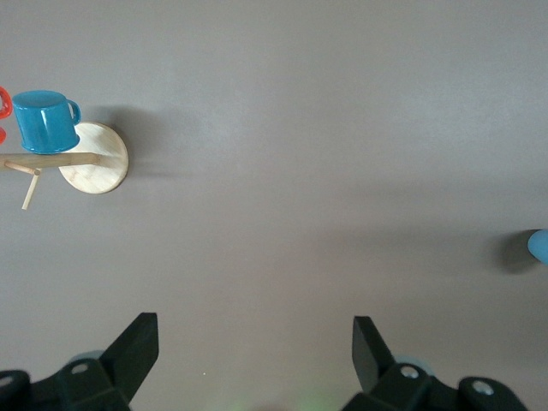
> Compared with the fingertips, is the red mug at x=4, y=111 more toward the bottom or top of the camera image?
top
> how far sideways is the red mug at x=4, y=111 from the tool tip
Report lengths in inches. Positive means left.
12.3
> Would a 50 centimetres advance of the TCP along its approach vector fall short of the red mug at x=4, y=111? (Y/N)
N
